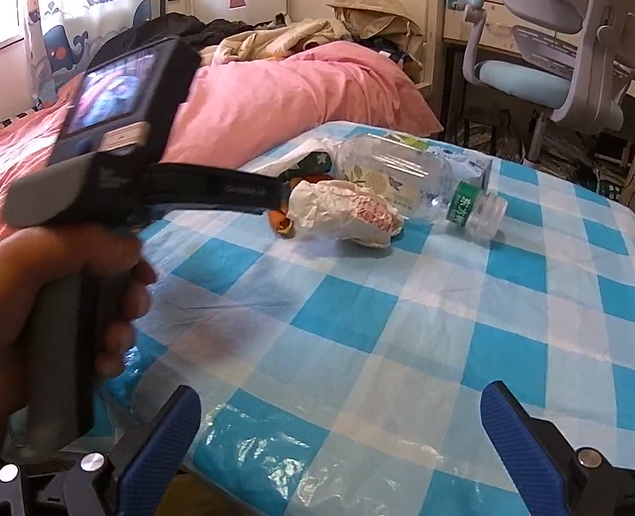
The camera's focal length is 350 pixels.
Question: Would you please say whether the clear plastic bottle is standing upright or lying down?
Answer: The clear plastic bottle is lying on its side.

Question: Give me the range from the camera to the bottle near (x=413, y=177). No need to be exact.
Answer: 0.29 m

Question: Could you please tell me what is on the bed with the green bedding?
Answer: The bedding is actually pink, and there is a pile of dark and beige cloth on it.

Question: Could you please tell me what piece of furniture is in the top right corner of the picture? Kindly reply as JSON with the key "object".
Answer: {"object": "desk chair"}

